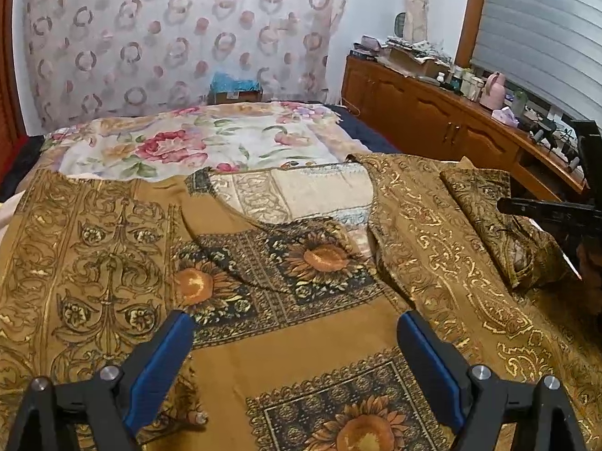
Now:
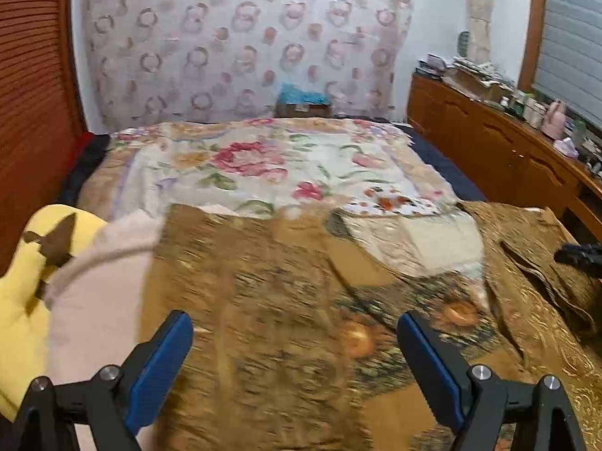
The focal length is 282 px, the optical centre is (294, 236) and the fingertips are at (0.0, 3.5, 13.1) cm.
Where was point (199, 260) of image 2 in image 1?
[51, 215]
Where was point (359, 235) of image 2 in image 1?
[221, 188]
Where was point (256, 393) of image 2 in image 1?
[79, 332]
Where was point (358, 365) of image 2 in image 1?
[192, 313]
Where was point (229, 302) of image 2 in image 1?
[72, 250]
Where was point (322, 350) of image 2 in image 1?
[151, 295]
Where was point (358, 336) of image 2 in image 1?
[197, 283]
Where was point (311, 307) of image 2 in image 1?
[147, 254]
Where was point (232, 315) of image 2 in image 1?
[71, 261]
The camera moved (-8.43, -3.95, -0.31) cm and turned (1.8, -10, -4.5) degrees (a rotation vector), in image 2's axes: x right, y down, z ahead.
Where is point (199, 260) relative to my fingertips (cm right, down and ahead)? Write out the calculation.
Same point in image 1: (51, 215)
Lens distortion: too large to triangulate
Depth by eye ~ 18.0 cm
Right of the camera ~ -6.3 cm
Down from the camera ~ 1.6 cm
From the fingertips = (right, down, depth) - fingertips = (-6.3, 1.6, 18.0) - (0.0, 3.5, 13.1) = (-6.3, -1.9, 4.9) cm
Between the fingers? no
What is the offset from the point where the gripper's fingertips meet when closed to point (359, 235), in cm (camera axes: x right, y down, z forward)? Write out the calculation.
Same point in image 1: (221, 188)
Lens distortion: small
With the camera's turn undone = (221, 188) rotated by (-1.8, 10, 4.5) degrees = (275, 195)
Shift in x = 275 - 359 = -84 px
Pixels from centre = 275 - 294 = -19 px
Depth = (focal length * move right - pixels from centre * move ahead) / shift = (282 * (-8.43) - (-19) * (-0.31)) / (-84) = (-2377.26 - 5.89) / (-84) = -2383.15 / (-84) = 28.4 cm
Right of the camera ~ 6.7 cm
Down from the camera ~ -0.2 cm
From the fingertips = (right, down, depth) - fingertips = (6.7, -0.2, 28.4) - (0.0, 3.5, 13.1) = (6.7, -3.7, 15.3) cm
Between the fingers? no
